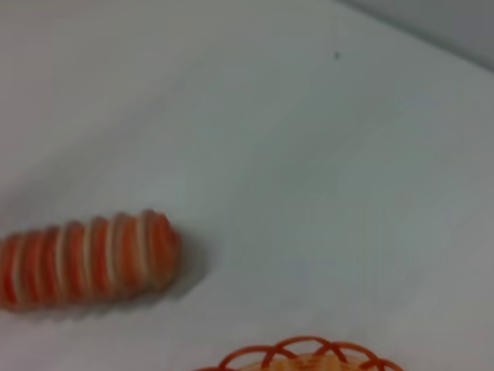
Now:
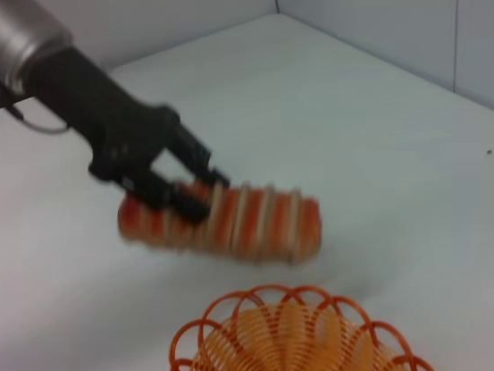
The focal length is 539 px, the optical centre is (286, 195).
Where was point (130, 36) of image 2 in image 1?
out of view
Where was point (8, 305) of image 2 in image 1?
out of view
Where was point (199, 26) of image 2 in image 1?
out of view
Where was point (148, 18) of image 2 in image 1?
out of view
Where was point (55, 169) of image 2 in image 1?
out of view
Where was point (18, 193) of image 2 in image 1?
out of view
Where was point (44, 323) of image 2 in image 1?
out of view
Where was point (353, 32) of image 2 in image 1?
out of view
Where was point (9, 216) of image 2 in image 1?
out of view
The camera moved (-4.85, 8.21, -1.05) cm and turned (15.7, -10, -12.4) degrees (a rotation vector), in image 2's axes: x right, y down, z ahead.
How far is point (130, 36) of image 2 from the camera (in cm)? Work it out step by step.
In image 1: out of view, so can't triangulate
Depth by eye ≈ 81.1 cm
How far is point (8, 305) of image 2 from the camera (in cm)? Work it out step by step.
In image 1: out of view, so can't triangulate
Depth by eye ≈ 44.5 cm
